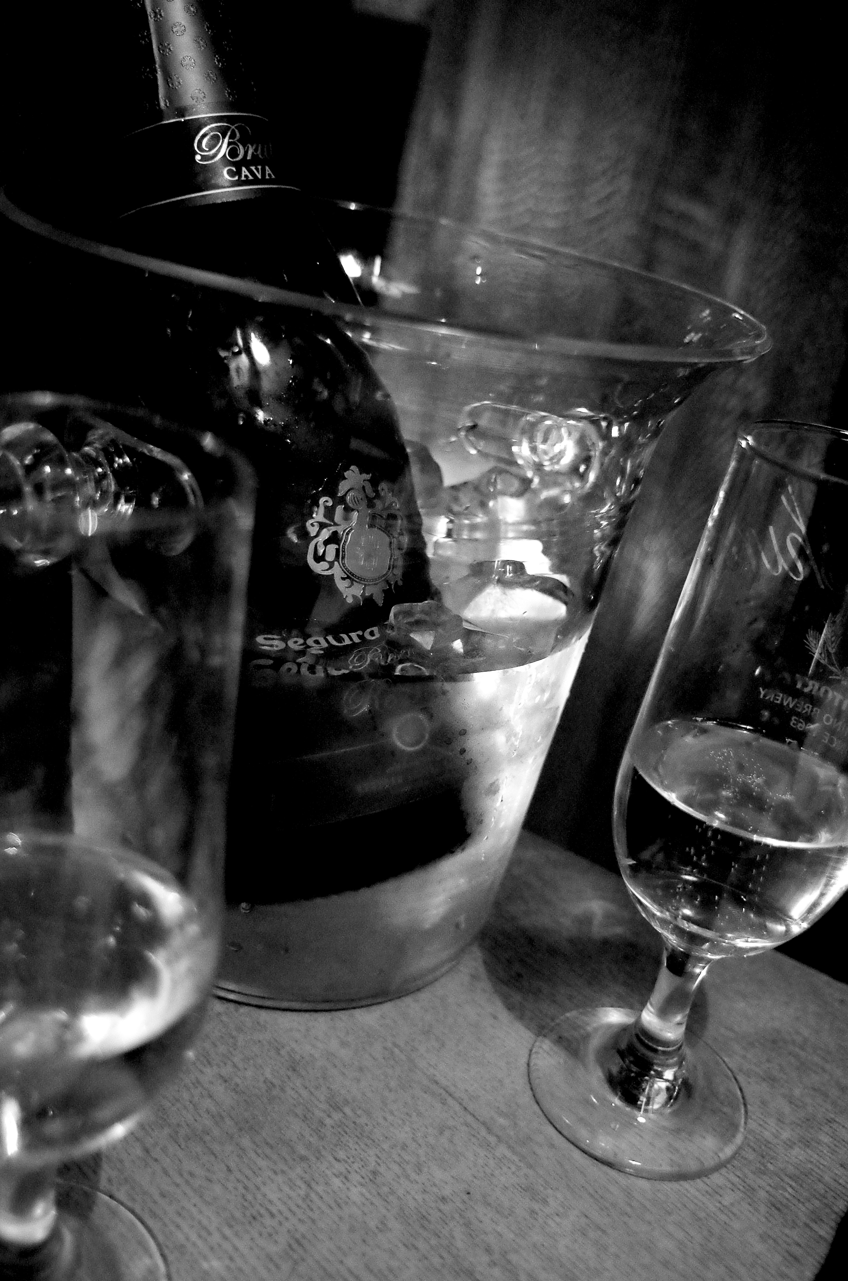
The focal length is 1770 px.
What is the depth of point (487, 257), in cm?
56.9
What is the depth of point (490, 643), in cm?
47.7
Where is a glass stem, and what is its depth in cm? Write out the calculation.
Pixel: (657, 1038)
Endpoints: (634, 1107), (687, 952)
Size in the image = √((687 − 634)² + (1107 − 952)²) = 164 px
Actual size ≈ 4.8 cm
Distance from the camera = focal length × actual size / size in the image = 1770 × 4.8 / 164 = 51.8 cm
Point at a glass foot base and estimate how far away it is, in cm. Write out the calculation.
Pixel: (619, 1121)
Endpoints: (532, 1054), (737, 1147)
Size in the image = √((737 − 532)² + (1147 − 1054)²) = 225 px
Actual size ≈ 6.5 cm
Distance from the camera = focal length × actual size / size in the image = 1770 × 6.5 / 225 = 51.1 cm
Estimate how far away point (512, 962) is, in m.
0.56
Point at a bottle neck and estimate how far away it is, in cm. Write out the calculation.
Pixel: (200, 160)
Endpoints: (128, 173), (272, 149)
Size in the image = √((272 − 128)² + (173 − 149)²) = 146 px
Actual size ≈ 4.1 cm
Distance from the camera = focal length × actual size / size in the image = 1770 × 4.1 / 146 = 49.7 cm
